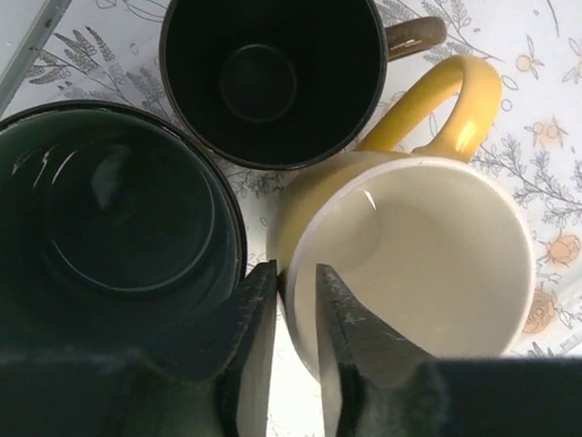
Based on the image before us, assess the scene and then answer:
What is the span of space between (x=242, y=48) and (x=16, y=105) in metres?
0.10

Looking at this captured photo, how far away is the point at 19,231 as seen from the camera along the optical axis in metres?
0.18

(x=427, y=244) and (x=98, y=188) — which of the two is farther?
(x=98, y=188)

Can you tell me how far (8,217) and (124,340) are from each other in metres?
0.06

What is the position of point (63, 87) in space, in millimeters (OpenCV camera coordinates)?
(-100, -58, 215)

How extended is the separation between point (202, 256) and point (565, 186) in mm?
200

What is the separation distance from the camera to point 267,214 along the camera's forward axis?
0.24 metres

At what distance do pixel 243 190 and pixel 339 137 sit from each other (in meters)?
0.10

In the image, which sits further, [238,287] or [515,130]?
[515,130]

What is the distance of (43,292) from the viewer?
18.8 cm

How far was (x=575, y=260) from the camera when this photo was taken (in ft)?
0.90

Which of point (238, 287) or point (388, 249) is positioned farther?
point (388, 249)

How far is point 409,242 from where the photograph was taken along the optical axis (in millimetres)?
187

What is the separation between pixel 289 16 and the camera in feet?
0.59

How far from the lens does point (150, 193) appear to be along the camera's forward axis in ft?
0.73

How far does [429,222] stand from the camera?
17.8cm

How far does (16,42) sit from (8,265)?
0.11 metres

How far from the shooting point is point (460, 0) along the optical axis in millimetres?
235

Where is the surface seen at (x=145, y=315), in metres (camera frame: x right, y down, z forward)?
(-0.061, 0.041, 0.207)

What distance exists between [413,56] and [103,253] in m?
0.17

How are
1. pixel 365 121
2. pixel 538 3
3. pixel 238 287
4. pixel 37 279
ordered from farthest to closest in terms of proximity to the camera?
pixel 538 3 → pixel 37 279 → pixel 365 121 → pixel 238 287

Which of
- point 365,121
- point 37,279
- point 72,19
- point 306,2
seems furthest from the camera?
point 72,19

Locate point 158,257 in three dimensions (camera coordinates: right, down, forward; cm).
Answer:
(-6.2, 1.8, 22.7)
